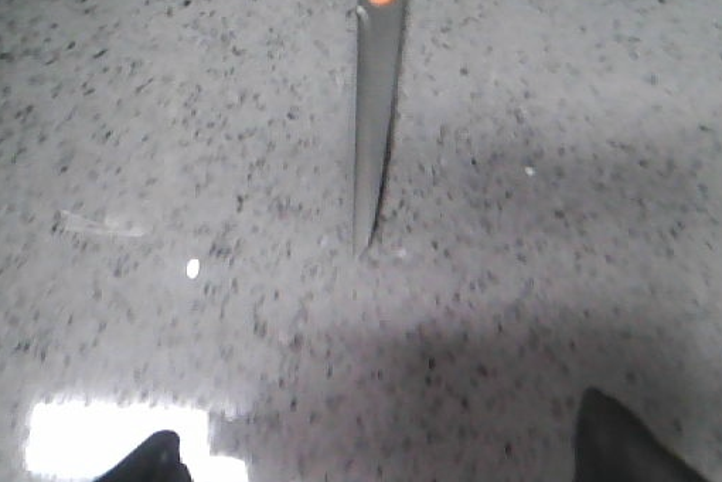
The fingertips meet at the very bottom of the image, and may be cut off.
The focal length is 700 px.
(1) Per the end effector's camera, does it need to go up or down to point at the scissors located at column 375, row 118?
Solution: To aim directly at the scissors located at column 375, row 118, the end effector must shift, in its own camera frame, up.
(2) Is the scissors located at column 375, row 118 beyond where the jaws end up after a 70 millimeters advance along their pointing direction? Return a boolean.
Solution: true
